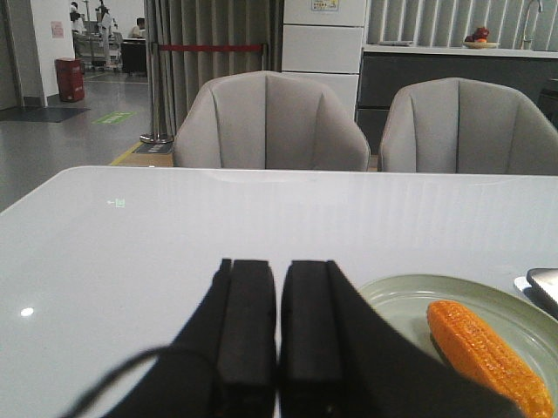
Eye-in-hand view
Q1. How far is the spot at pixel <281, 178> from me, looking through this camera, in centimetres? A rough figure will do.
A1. It's about 82 centimetres away.

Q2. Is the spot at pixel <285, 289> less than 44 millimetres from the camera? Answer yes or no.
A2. No

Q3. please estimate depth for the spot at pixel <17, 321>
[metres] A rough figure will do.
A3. I'd say 0.41 metres.

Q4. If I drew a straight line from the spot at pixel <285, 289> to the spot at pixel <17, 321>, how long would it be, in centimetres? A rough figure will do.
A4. Best guess: 40 centimetres.

